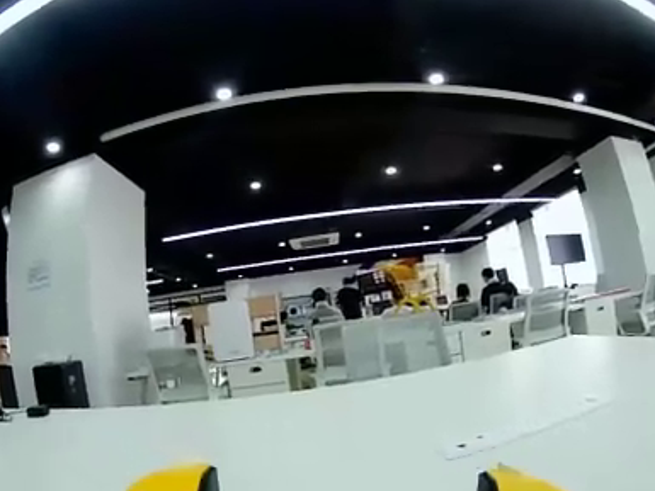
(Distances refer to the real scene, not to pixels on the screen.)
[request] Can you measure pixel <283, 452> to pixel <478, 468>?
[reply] 11.0 in
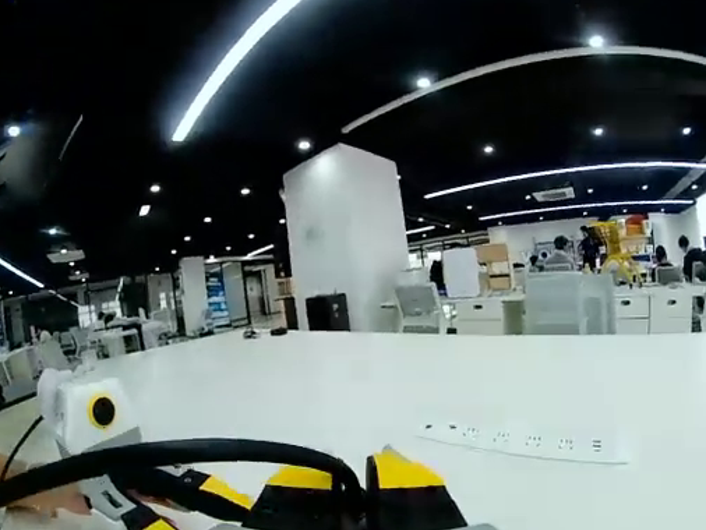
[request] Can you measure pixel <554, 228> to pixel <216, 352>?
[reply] 242.6 in
